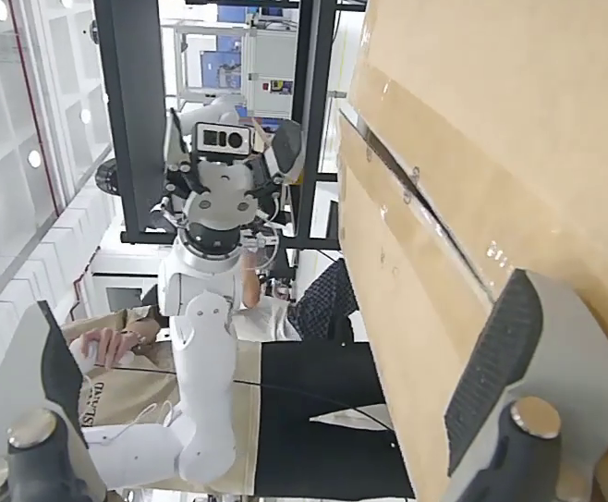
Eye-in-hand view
Q1. What's the distance to the spot at pixel [534, 148] from the camera position?
Options: 10.9cm | 7.0cm
A1. 10.9cm

Q2. Order the spot at pixel [362, 361] and the spot at pixel [377, 45] by distance to the camera: which is closest?
Options: the spot at pixel [377, 45] | the spot at pixel [362, 361]
A2. the spot at pixel [377, 45]

Q3. Which of the two, the spot at pixel [241, 351] or the spot at pixel [369, 211], is further from the camera?
Options: the spot at pixel [369, 211] | the spot at pixel [241, 351]
A3. the spot at pixel [241, 351]

Q4. Tell me the distance between the spot at pixel [362, 361] and the spot at pixel [241, 351].
Options: 27.6cm | 3.0cm | 13.2cm | 6.3cm
A4. 27.6cm

Q5. Work out how far the spot at pixel [404, 348] is from the camera's viewpoint.
Options: 20.6cm | 40.7cm
A5. 20.6cm

Q6. How far is the spot at pixel [268, 397] from where the picture was taken?
Options: 94.0cm | 156.8cm | 56.4cm
A6. 94.0cm

